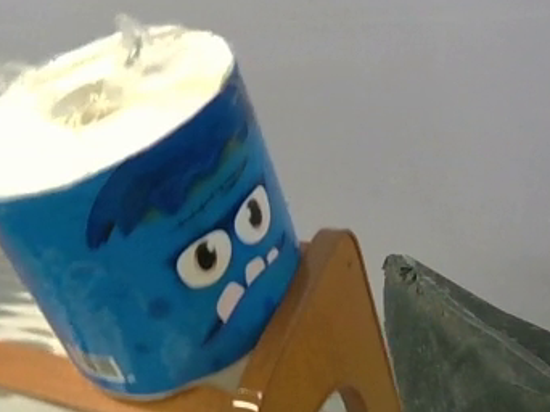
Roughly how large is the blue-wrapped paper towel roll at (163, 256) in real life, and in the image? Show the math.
Real size ~ 13.8 cm
Edges: (66, 54), (218, 371)
Apparent size = sqrt((218 - 66)**2 + (371 - 54)**2) = 352 px
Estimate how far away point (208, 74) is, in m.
0.24
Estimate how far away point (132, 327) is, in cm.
24.0
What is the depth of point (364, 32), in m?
0.48
